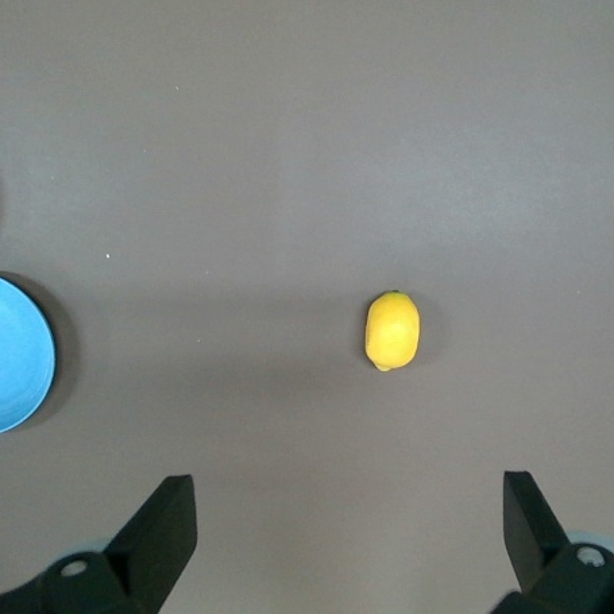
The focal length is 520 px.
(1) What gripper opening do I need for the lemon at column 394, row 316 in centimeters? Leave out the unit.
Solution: 5.7
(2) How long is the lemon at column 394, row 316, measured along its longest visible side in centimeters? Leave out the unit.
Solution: 8.4
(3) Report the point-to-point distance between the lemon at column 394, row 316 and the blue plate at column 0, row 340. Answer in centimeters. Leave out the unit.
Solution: 47.1
